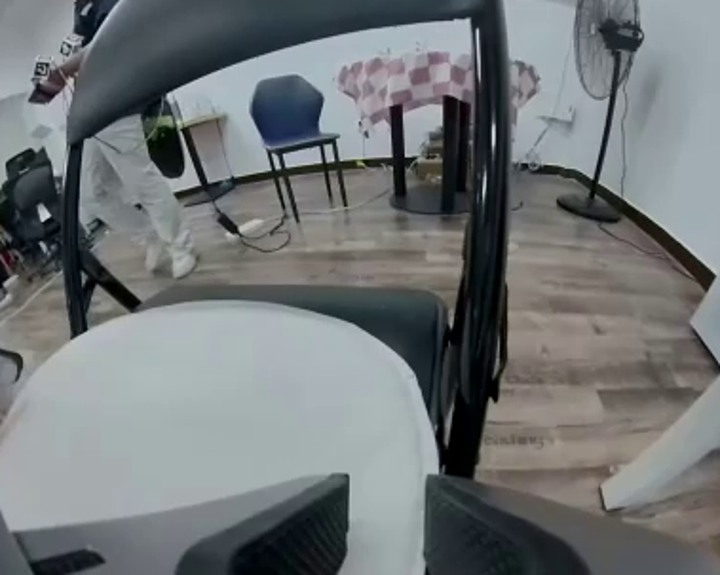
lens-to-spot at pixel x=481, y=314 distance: 159mm
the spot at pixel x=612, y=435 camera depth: 429mm
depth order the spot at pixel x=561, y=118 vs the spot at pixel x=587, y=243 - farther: the spot at pixel x=561, y=118
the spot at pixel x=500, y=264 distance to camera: 155mm
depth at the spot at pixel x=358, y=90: 1151mm
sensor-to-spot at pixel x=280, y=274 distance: 1157mm
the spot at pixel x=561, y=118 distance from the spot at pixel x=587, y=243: 1491mm
